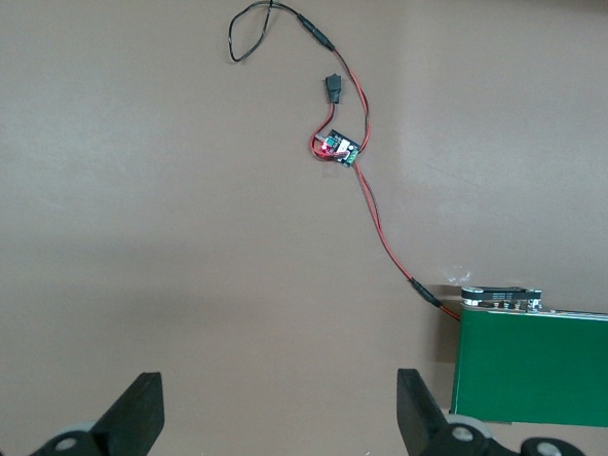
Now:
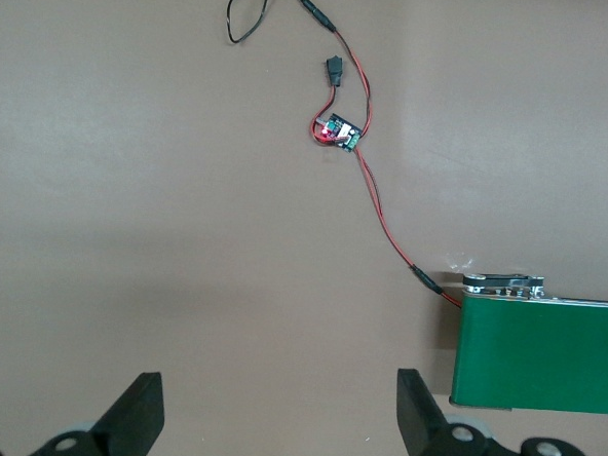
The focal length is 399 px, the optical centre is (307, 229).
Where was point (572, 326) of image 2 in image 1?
[570, 339]
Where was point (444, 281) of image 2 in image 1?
[442, 295]
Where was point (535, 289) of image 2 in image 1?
[533, 302]
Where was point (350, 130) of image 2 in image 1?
[349, 146]
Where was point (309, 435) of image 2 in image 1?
[309, 450]
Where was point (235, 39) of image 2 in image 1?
[237, 58]
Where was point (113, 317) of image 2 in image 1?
[114, 331]
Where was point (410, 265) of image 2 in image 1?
[408, 278]
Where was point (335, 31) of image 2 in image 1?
[334, 50]
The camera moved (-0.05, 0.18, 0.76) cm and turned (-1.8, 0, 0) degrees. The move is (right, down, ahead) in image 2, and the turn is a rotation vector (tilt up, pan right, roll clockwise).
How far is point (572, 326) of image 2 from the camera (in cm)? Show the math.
Match in image 1: (570, 339)
Lens distortion: small
Without the rotation = (570, 339) rotated by (1.8, 0, 0) degrees = (568, 326)
Shift in x = 568 − 572 = -4 px, too small to triangulate
Depth ≈ 52.3 cm
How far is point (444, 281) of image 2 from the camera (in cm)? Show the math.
Match in image 1: (442, 295)
Lens distortion: small
Without the rotation = (442, 295) rotated by (1.8, 0, 0) degrees = (441, 282)
Shift in x = 441 − 444 = -3 px, too small to triangulate
Depth ≈ 58.4 cm
